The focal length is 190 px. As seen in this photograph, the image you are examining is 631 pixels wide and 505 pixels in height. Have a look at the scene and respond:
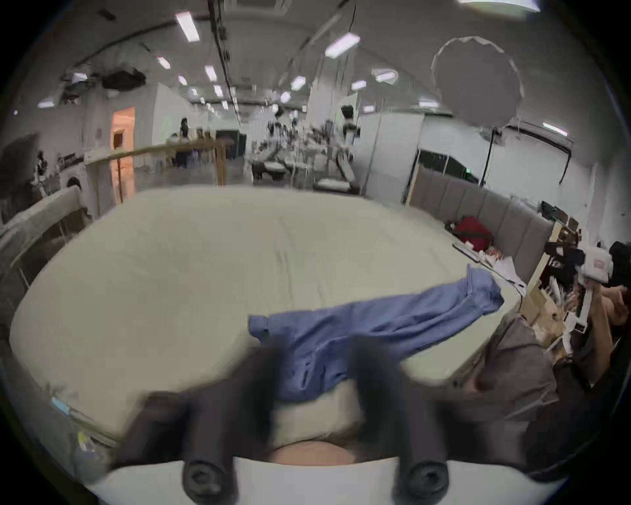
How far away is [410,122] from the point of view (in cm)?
231.9

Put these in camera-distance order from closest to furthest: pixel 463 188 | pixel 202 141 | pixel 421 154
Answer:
pixel 463 188 → pixel 202 141 → pixel 421 154

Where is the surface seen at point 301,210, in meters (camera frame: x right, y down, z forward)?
(-0.060, -0.178, 0.762)

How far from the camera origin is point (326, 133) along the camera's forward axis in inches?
84.45

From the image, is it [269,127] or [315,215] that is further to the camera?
[269,127]

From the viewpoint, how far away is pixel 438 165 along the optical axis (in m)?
3.40

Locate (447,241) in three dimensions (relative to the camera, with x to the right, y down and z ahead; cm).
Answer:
(67.5, -5.9, 80.8)

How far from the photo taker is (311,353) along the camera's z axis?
0.707 ft

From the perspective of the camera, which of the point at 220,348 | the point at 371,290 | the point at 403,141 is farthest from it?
the point at 403,141

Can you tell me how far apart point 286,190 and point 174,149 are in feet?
4.13

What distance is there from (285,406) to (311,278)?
24.8 cm

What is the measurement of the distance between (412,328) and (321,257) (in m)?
0.26

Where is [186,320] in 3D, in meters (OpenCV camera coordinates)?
(-0.196, 0.102, 0.229)

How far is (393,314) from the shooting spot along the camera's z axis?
286 mm

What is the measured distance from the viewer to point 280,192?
100.9 cm

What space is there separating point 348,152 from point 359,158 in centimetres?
136.0

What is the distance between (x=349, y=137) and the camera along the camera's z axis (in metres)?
2.27

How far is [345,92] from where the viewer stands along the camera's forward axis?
4.48 m

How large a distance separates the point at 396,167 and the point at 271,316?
3.32 m

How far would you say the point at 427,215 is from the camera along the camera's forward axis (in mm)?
1227

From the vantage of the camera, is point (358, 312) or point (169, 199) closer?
point (358, 312)

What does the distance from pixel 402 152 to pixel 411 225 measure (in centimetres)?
248.8

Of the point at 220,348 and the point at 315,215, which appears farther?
the point at 315,215
